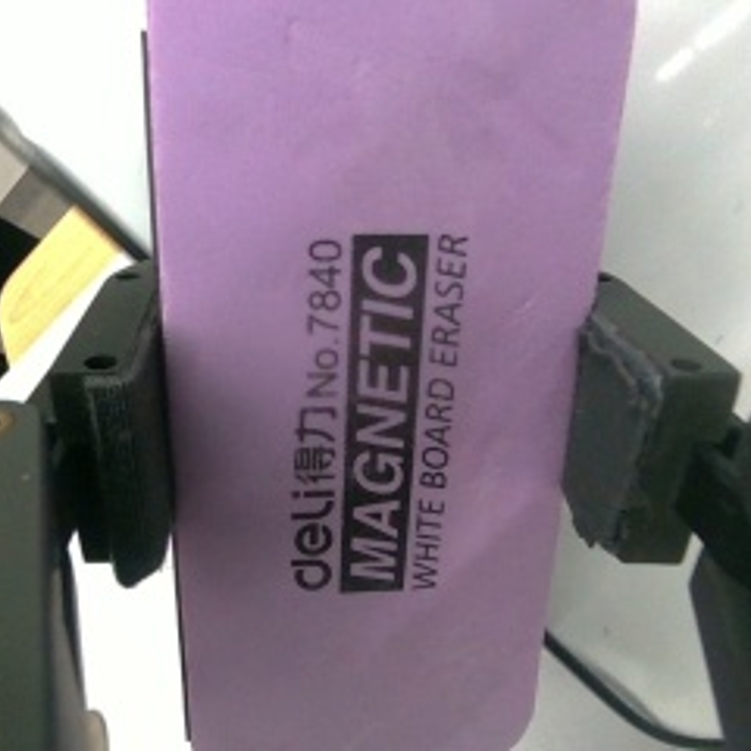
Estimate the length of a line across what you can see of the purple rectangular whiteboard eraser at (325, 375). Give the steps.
True size ≈ 5.4 cm
Endpoints: (170, 375), (571, 375)
Size in pixels = 571 − 170 = 401 px
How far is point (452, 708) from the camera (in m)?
0.106
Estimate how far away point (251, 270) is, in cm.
8.5
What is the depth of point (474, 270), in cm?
8.8
